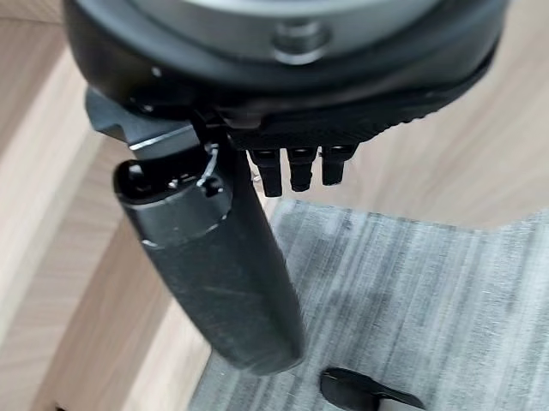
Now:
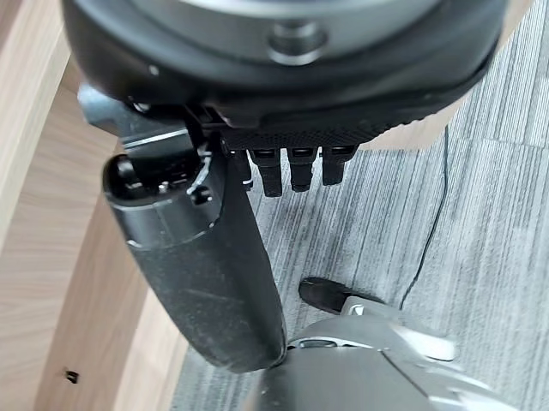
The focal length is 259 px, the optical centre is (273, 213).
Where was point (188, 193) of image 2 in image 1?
moved
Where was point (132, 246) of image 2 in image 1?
on the gripper
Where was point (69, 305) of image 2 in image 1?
[71, 337]
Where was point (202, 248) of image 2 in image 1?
on the gripper
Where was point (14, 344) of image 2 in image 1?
[6, 373]
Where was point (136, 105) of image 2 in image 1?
on the gripper
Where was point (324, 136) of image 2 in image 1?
on the gripper
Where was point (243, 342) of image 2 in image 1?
on the gripper
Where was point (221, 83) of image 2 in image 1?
on the gripper
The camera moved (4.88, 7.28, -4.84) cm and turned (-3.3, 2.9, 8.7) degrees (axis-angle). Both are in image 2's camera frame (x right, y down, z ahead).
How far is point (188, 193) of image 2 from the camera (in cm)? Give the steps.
Same point in image 1: it moved, so can't triangulate
Depth ≈ 5.7 cm
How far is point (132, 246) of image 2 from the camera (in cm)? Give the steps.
Same point in image 1: it moves with the camera, so can't triangulate
Depth ≈ 6.1 cm
